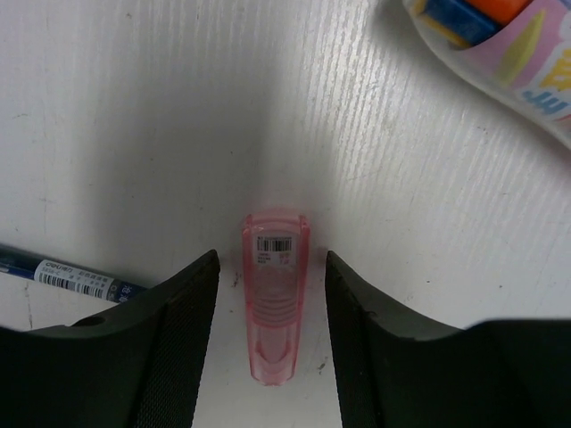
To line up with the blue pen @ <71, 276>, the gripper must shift left.
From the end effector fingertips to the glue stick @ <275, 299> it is 1.8cm.
